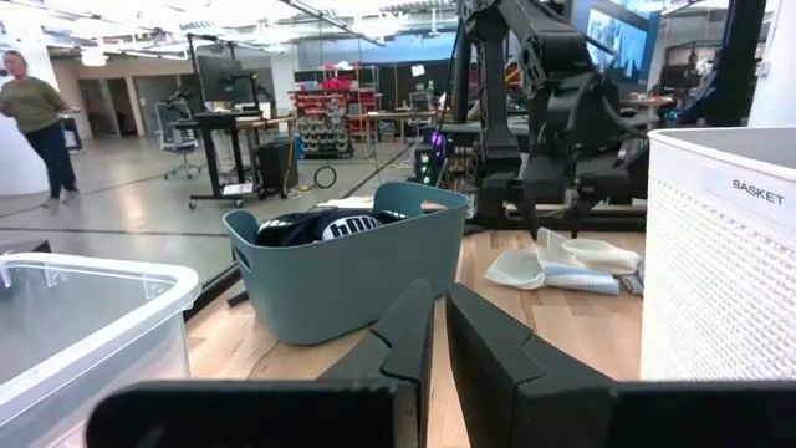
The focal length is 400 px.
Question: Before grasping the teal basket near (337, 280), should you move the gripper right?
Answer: no

